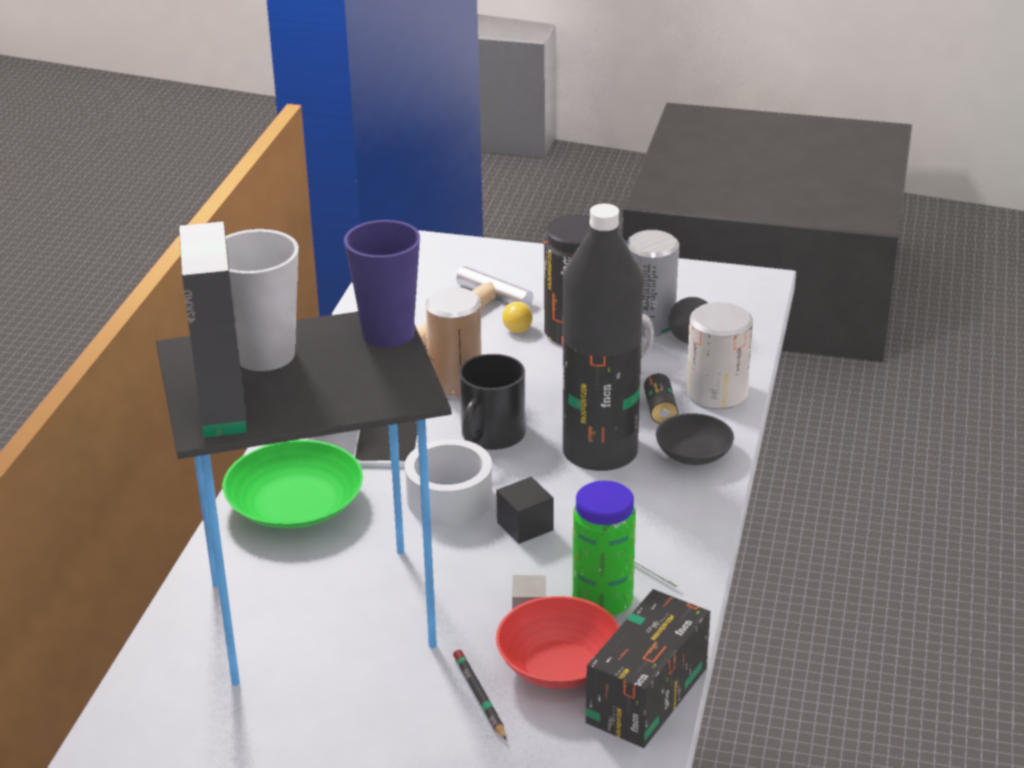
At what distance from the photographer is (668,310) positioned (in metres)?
2.227

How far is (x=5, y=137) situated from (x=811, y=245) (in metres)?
2.353

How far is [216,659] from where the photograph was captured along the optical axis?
175.1cm

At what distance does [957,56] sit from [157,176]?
2065mm

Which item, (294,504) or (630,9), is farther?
(630,9)

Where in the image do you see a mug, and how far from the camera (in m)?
(492, 401), 2.005 m

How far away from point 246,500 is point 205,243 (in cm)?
51.0

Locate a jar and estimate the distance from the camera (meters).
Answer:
[604, 545], 1.737 meters

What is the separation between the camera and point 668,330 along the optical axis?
7.365ft

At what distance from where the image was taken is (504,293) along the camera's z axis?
7.550ft

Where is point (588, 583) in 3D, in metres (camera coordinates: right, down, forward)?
(0.077, 0.201, 1.770)

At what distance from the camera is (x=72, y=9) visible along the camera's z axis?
5152mm

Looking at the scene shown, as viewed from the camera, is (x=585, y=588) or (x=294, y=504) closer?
(x=585, y=588)

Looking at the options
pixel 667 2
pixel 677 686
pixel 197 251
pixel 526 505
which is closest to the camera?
pixel 197 251

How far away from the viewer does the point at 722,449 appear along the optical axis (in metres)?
2.022

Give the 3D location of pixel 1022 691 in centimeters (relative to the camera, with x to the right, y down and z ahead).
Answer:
(86.7, 52.2, 298.8)

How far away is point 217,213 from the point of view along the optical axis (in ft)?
7.169

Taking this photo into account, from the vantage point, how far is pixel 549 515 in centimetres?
190.1

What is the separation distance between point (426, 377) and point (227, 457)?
756 mm
